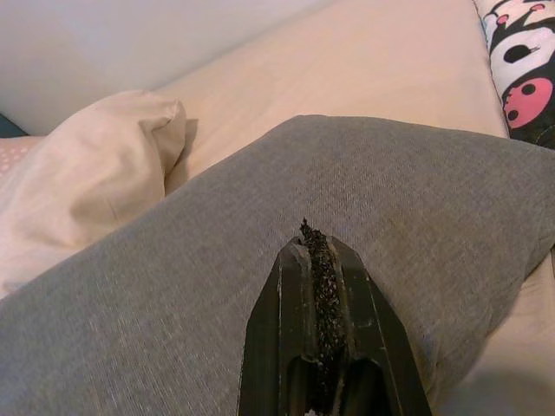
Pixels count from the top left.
please estimate depth for the point at [190, 278]
Reply in plain English.
152 mm.
How far would I have to move to get from the point at [381, 224] to the point at [75, 317] in a straight line? Reply in plain English.
They're about 141 mm apart.
Could you estimate how far the point at [75, 317] is from the camera? Reply in plain English.
159 mm from the camera.
depth of the point at [368, 385]
Reply in plain English.
Somewhere near 66 mm.
